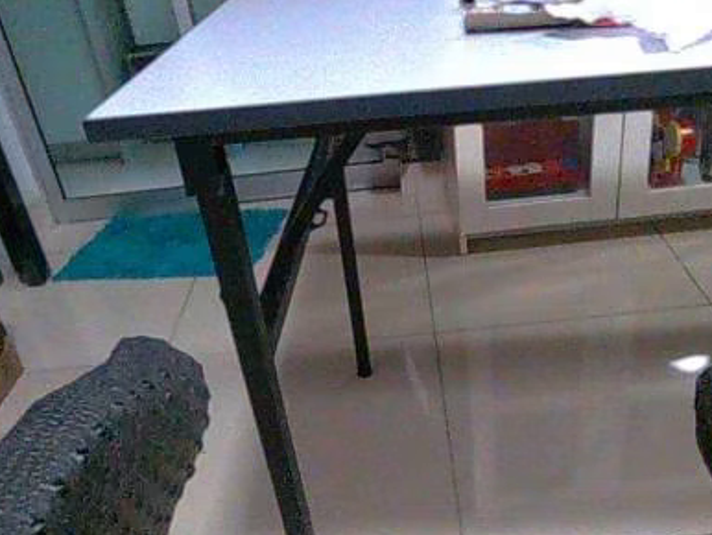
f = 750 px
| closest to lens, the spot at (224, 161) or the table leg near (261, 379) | the spot at (224, 161) |
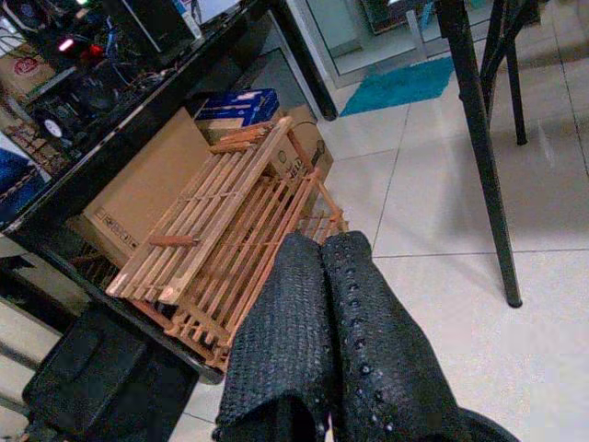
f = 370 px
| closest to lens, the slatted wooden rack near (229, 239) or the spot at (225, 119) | the slatted wooden rack near (229, 239) |
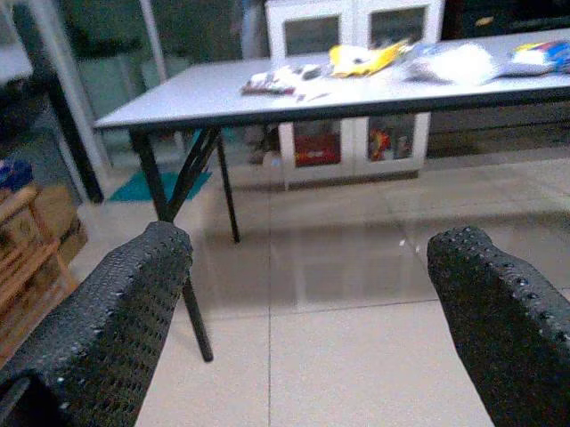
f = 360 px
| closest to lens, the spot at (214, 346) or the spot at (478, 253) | the spot at (478, 253) |
